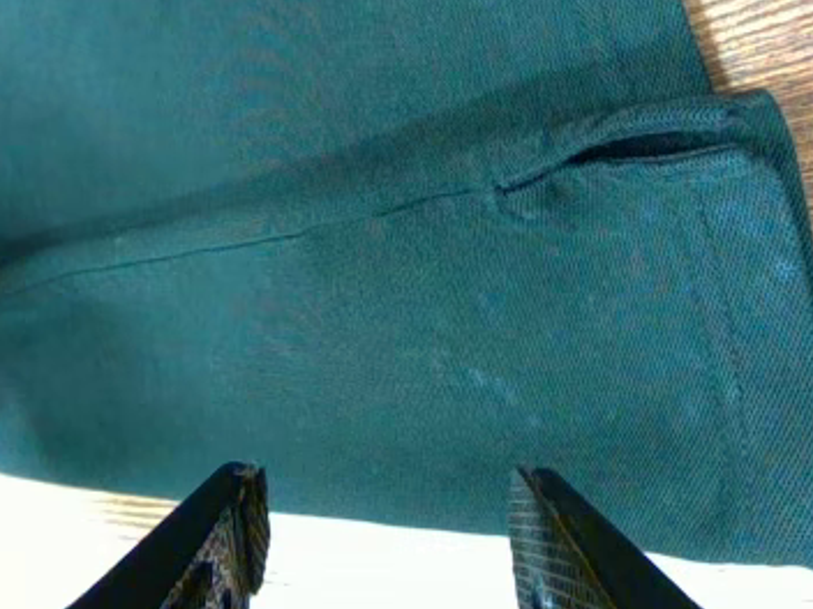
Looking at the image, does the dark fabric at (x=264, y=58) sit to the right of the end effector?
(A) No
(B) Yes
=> A
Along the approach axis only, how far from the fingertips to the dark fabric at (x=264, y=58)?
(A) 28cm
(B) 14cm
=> B
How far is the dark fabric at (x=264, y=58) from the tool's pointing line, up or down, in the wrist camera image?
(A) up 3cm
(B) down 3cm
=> A
